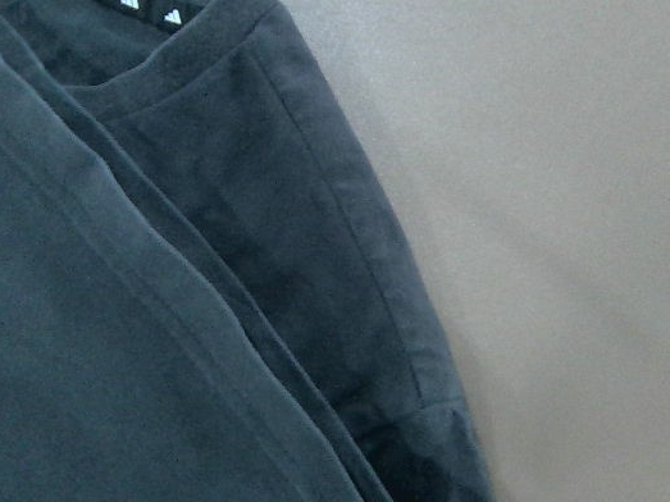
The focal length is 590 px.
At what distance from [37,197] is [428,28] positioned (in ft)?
0.457

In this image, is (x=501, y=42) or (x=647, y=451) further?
(x=501, y=42)

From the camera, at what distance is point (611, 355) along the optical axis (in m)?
0.170

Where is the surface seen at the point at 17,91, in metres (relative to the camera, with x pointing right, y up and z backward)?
(-0.107, 0.054, -0.198)

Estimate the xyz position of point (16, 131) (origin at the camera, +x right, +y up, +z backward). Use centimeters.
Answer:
(-10.6, 4.0, -19.8)

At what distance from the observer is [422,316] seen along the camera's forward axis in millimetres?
175

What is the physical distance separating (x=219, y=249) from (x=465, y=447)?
0.095m

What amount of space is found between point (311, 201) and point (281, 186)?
1.1cm

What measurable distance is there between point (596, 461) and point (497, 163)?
0.091 metres

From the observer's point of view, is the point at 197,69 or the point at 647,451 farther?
the point at 197,69

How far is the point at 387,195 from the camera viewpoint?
187 millimetres

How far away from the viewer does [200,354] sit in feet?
0.590

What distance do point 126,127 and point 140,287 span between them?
0.055 metres

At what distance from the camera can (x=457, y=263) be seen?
0.592 feet

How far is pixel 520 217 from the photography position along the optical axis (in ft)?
0.586

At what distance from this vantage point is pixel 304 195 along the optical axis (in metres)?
0.186

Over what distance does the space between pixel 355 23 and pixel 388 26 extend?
1.1 cm

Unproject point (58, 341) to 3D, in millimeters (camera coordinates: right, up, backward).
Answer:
(-87, -28, -188)

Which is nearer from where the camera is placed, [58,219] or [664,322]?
[664,322]

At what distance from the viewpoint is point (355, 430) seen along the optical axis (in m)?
0.173

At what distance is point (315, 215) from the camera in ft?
0.605
